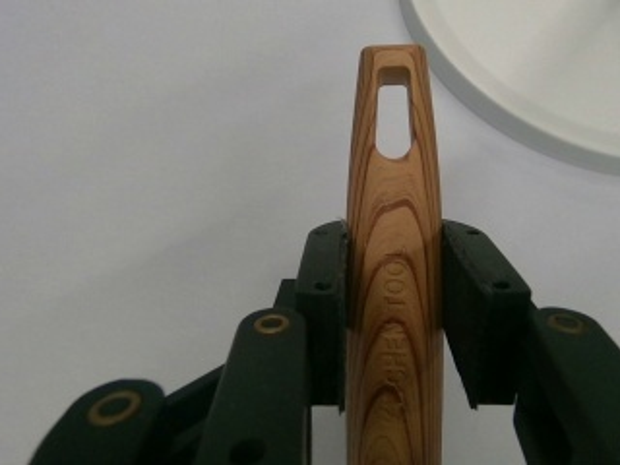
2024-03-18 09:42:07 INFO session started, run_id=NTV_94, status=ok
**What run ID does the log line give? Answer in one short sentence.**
The run ID is NTV_94.

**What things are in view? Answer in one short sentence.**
A wood-grained handle held between dark gripper fingers, and part of a round white object, are seen over a pale surface.

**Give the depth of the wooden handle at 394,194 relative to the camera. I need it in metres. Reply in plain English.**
It's roughly 0.091 m from the lens.

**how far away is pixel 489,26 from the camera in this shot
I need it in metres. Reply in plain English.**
I'd estimate 0.180 m.

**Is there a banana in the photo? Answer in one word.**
No

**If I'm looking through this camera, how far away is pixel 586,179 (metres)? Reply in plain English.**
The depth is 0.160 m.

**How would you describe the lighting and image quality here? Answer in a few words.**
Soft, slightly dim, and a little grainy.

